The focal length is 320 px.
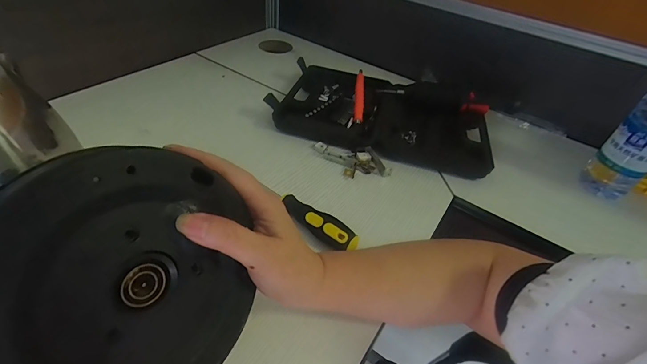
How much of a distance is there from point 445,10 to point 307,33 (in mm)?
398

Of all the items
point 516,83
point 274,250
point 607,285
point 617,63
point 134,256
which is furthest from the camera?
point 516,83

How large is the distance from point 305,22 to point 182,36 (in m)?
0.309

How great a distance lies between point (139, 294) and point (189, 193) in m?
0.063

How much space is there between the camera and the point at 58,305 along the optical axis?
0.486ft

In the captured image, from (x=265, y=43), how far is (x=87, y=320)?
735mm

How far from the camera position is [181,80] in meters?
0.613

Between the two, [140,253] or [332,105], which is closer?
[140,253]

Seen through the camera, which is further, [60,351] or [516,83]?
[516,83]

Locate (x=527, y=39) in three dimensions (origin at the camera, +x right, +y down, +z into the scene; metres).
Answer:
(0.343, -0.238, 0.540)

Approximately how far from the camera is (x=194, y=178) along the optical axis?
0.649 feet

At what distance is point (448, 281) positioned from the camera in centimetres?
29.7

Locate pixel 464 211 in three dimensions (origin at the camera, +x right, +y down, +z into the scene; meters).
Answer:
(0.197, 0.041, 0.450)

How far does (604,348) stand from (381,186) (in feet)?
0.930

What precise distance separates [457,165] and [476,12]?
0.285m

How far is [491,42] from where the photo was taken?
0.543 meters

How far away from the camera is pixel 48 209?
0.465 feet

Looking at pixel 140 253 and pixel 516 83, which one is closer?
pixel 140 253

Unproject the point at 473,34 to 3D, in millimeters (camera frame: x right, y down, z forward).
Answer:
(252, -248, 541)

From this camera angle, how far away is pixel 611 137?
1.459 feet

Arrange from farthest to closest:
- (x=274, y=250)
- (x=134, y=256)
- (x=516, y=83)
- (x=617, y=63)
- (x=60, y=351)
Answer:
(x=516, y=83) → (x=617, y=63) → (x=274, y=250) → (x=134, y=256) → (x=60, y=351)

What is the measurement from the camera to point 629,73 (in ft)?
1.672

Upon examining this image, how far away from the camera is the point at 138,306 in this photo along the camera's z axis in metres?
0.181
